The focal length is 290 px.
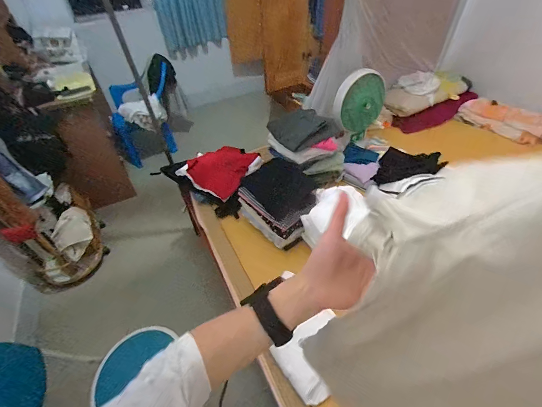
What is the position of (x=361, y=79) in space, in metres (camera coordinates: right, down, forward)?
(0.415, -0.567, 1.309)

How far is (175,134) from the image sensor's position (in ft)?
8.39

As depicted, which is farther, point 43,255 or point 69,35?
point 69,35

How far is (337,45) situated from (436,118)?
775mm

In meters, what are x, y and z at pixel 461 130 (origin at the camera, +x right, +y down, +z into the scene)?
(1.070, -0.410, 1.616)

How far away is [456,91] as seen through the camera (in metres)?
1.58

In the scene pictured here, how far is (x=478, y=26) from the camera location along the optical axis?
163.1 cm

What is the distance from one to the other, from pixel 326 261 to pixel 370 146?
1310 mm

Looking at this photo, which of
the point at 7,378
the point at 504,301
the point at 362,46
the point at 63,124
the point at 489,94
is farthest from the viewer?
the point at 489,94

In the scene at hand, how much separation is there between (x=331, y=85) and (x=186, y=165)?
0.81 meters

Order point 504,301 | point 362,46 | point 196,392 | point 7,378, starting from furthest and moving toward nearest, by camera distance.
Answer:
point 362,46 → point 7,378 → point 196,392 → point 504,301

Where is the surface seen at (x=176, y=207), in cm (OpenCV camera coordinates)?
(-54.3, 2.4, 164.6)

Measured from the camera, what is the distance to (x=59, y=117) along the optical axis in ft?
4.84

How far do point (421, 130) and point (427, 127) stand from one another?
33 mm

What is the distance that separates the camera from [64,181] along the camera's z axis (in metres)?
1.60

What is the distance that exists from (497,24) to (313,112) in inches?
45.38

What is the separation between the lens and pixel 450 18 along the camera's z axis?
5.487ft

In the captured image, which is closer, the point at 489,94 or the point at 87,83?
the point at 87,83

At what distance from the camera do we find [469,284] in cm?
24.3

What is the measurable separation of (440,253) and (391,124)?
1575 millimetres

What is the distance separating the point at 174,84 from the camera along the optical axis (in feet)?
7.55

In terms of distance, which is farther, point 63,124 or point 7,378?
point 63,124

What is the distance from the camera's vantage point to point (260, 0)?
2034 millimetres
